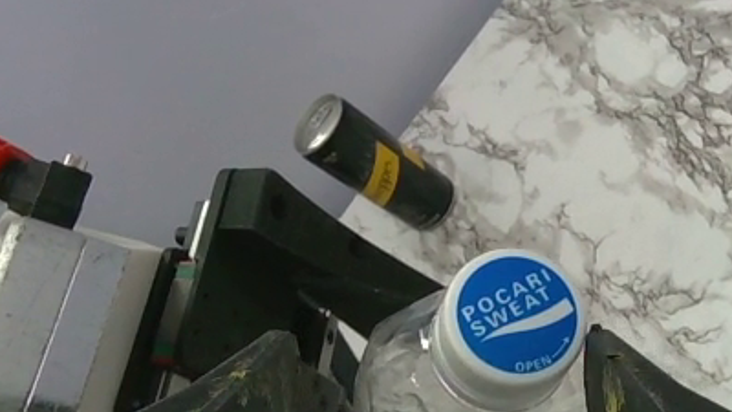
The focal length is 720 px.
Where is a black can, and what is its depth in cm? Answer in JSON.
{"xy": [339, 138], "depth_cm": 55.0}
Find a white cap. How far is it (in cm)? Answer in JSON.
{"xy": [509, 321], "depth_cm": 14.5}
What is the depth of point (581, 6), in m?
0.646
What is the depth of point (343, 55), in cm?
71.2
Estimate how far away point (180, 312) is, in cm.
19.7
